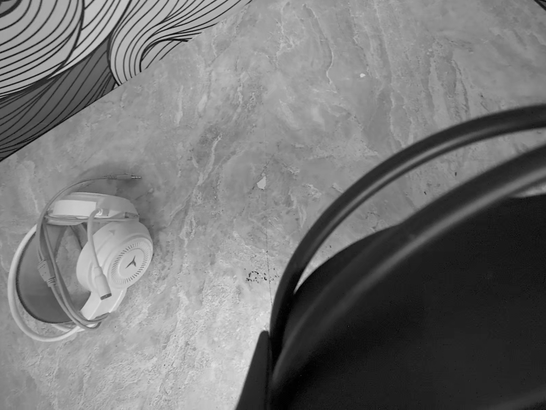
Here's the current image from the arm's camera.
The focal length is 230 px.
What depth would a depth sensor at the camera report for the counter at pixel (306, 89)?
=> The depth is 16.0 inches.
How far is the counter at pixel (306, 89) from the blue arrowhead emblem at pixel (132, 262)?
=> About 14.8 inches, straight-line.
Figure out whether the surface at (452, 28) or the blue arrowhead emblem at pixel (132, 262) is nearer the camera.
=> The blue arrowhead emblem at pixel (132, 262).
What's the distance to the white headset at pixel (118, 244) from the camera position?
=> Roughly 11.5 inches from the viewpoint.
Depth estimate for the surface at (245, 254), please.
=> 14.0 inches from the camera.
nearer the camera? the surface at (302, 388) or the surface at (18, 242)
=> The surface at (302, 388), it seems.
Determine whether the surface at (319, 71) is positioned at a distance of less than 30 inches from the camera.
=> Yep.
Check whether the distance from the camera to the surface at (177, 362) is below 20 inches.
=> Yep.
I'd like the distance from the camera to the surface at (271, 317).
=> Roughly 3.4 inches.
